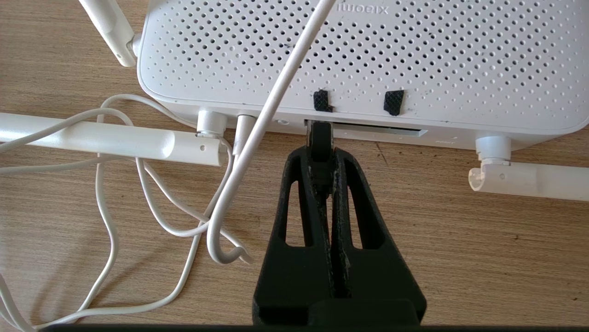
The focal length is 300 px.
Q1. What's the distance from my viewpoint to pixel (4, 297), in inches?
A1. 6.4 in

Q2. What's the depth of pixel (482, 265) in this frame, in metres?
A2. 0.153 m

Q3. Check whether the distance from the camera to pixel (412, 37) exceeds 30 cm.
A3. No

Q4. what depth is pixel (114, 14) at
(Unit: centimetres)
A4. 14.9 cm

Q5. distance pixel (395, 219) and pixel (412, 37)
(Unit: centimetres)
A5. 9.3 cm

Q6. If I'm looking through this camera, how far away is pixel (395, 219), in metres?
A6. 0.161 m

